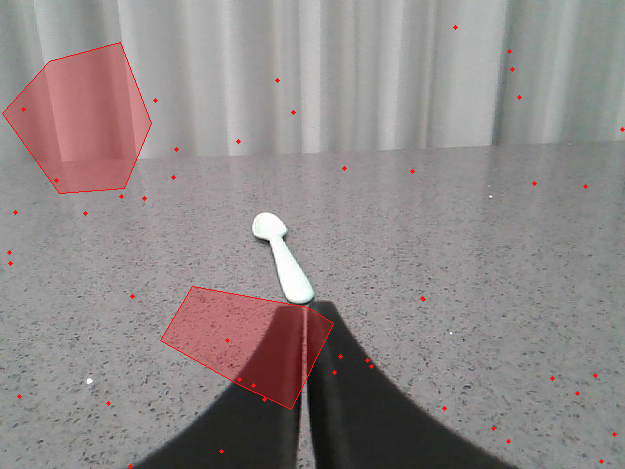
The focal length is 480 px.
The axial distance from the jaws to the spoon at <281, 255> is 27cm.
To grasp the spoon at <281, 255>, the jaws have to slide left.
